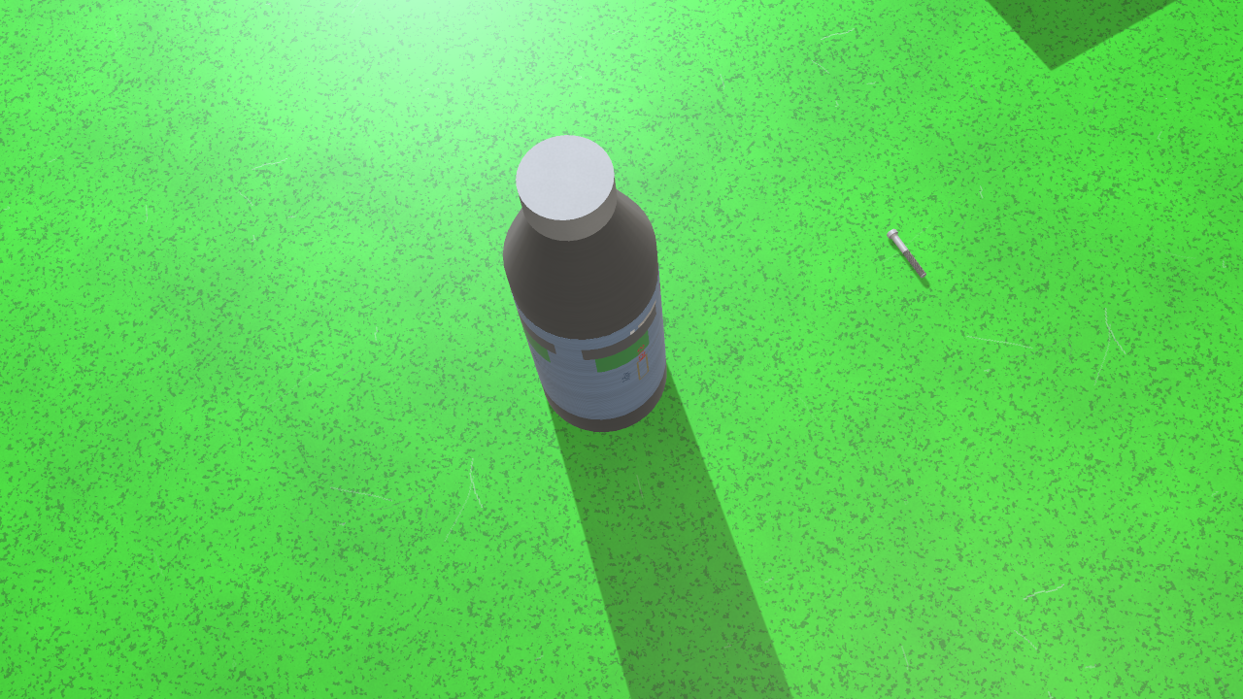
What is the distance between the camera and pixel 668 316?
53.6 centimetres

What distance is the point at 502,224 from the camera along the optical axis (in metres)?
0.559

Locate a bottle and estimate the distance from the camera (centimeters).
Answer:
[587,286], 40.8 centimeters

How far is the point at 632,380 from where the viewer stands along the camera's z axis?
1.564 feet

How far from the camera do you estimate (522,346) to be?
535mm

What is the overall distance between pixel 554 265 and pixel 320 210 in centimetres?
20.3

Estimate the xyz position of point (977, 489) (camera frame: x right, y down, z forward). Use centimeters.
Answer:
(14.0, 5.5, 49.8)

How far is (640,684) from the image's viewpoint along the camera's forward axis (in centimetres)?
47.6

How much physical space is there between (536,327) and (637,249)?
0.048m

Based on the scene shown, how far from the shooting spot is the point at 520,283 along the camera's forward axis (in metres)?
0.419

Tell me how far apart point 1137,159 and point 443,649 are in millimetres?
359

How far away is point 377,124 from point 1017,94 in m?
0.290

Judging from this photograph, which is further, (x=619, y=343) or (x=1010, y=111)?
(x=1010, y=111)

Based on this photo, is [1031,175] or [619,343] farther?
[1031,175]

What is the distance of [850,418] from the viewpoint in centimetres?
51.3

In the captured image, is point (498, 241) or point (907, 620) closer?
point (907, 620)

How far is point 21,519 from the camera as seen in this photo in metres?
0.518

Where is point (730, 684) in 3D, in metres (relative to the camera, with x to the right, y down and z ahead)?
(0.041, 0.125, 0.474)
